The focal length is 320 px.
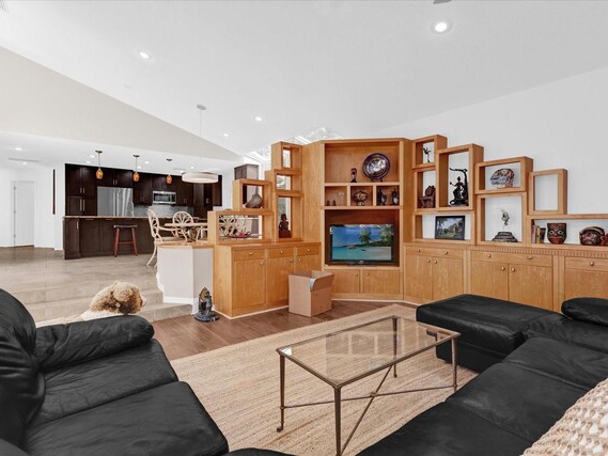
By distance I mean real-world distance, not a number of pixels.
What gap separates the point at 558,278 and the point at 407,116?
2841 millimetres

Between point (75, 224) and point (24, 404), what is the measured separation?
748 cm

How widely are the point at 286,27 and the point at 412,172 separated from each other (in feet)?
8.62

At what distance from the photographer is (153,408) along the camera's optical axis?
1.22 m

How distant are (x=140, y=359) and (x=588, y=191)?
14.1 ft

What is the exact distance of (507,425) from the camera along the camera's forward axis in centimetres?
118

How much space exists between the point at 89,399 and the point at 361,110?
4601 mm

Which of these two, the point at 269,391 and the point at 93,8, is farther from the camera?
the point at 93,8

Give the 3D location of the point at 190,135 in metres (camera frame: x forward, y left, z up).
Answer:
(7.63, 2.69, 2.21)

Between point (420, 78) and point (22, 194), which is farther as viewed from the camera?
point (22, 194)

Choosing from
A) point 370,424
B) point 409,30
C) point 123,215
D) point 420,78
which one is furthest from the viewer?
point 123,215

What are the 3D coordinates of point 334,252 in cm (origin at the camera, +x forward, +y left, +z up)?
(483, -46, -37)

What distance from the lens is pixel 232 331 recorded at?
3.42 m

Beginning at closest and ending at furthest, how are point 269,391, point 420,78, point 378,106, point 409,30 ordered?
point 269,391 → point 409,30 → point 420,78 → point 378,106

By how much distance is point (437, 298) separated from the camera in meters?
4.26

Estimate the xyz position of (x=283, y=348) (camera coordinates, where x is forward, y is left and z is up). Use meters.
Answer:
(1.87, 0.12, -0.70)

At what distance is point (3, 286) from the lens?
161 inches

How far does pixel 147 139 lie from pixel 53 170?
4156 mm

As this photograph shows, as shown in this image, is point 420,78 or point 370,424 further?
point 420,78

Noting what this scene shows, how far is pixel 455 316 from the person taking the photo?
2471 millimetres

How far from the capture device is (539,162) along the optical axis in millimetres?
3732

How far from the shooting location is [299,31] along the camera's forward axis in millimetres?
3463

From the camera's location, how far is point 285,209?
5392 millimetres
